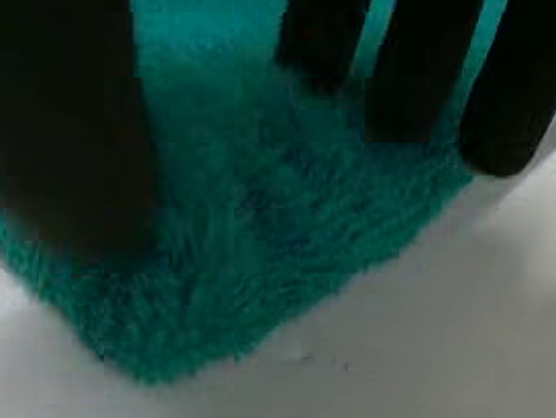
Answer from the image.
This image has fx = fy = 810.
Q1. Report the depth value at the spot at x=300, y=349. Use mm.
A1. 141 mm.

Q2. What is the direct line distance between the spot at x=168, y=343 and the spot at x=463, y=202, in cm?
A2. My estimate is 9 cm.

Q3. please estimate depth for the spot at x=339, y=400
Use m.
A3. 0.13 m or so.

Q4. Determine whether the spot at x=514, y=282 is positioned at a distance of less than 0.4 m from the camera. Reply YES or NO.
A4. YES

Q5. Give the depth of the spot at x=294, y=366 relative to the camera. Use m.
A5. 0.14 m or so.

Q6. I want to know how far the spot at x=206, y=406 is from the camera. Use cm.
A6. It's roughly 13 cm from the lens.

